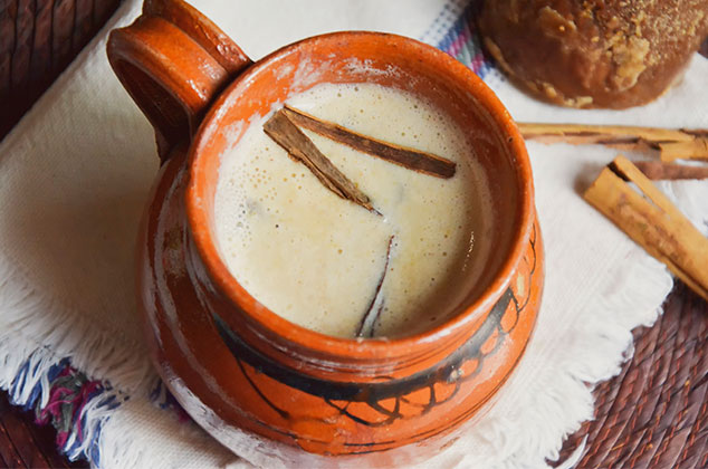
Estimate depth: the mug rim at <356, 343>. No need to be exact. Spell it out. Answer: Twenty-eight centimetres.
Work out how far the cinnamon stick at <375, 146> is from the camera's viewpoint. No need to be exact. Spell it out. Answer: Thirty-three centimetres.
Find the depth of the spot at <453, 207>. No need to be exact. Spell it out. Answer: Thirty-two centimetres.
